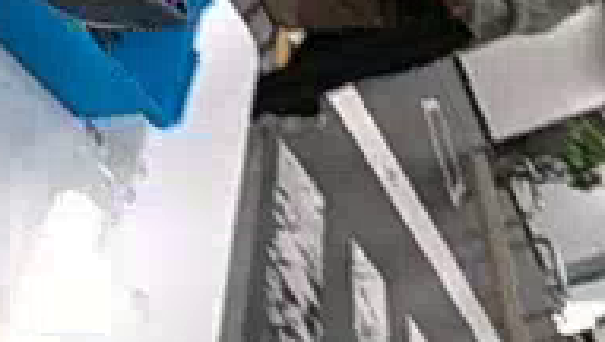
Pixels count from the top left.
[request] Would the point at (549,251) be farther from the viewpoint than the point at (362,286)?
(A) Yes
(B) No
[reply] (A) Yes
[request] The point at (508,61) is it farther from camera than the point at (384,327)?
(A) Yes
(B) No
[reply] (A) Yes
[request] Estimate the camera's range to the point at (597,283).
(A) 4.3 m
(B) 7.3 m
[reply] (B) 7.3 m
